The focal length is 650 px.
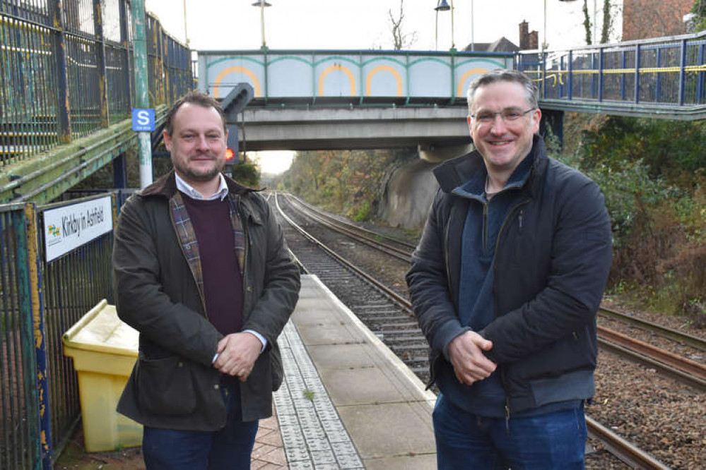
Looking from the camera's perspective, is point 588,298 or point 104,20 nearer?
point 588,298

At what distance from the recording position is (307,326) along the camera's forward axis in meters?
9.56

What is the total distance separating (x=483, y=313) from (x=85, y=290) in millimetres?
3639

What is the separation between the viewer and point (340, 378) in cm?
684

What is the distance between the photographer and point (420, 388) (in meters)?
6.42

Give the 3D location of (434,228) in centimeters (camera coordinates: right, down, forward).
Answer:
(35, -3, 280)

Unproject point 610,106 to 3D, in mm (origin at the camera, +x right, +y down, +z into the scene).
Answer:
(6541, -3253, 16547)

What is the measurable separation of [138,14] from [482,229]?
299 inches

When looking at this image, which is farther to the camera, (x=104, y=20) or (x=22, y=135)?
(x=104, y=20)

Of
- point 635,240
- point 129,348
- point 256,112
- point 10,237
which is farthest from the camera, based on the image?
point 256,112

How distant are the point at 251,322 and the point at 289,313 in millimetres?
270

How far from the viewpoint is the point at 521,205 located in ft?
8.06

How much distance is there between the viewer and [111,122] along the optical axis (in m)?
8.19

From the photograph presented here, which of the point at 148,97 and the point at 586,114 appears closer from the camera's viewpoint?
the point at 148,97

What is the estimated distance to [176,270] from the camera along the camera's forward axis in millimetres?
2641

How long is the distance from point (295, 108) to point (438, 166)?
1942 cm

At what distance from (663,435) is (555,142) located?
14.1m

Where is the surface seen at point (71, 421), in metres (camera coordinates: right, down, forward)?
(-2.04, 1.35, 4.73)

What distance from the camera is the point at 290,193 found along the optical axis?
3108 inches

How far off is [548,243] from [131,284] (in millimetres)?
1604

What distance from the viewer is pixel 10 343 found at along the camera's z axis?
340cm

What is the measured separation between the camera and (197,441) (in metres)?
2.69

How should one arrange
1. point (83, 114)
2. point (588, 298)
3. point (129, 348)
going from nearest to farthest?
1. point (588, 298)
2. point (129, 348)
3. point (83, 114)
